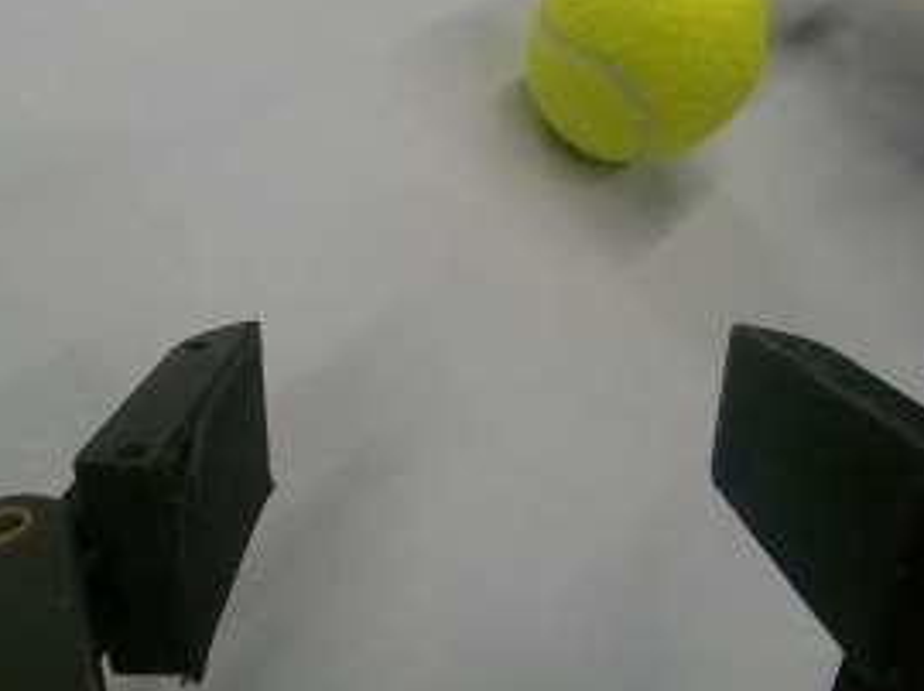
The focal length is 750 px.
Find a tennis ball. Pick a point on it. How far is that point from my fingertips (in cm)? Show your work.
Where the fingertips would meet: at (484, 379), depth ≈ 11.2 cm
Tennis ball: at (648, 46), depth ≈ 18.6 cm
Forward = object depth - fingertip depth = 18.6 - 11.2 = 7.4 cm
Right of the fingertips ≈ 4.8 cm
Down from the fingertips ≈ -8.3 cm
Straight-line distance = sqrt(forward^2 + right^2 + down^2) = sqrt(7.4^2 + 4.8^2 + (-8.3)^2) = 12.1 cm
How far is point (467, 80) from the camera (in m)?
0.232
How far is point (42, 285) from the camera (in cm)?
15.4
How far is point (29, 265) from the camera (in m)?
0.155
